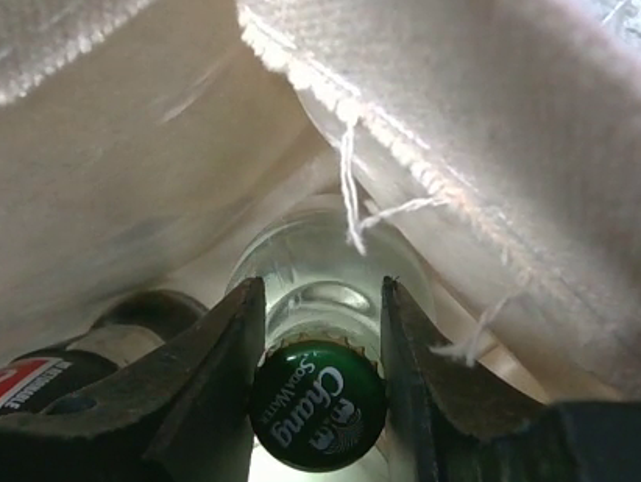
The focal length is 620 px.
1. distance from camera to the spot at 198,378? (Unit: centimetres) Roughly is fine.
9 centimetres
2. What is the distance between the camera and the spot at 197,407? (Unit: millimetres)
75 millimetres
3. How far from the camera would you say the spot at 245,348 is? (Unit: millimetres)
103 millimetres
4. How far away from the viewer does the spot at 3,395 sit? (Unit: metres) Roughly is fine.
0.16 metres
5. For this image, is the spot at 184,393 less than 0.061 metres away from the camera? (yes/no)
no
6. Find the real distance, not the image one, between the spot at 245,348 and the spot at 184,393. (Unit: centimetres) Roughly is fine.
2 centimetres
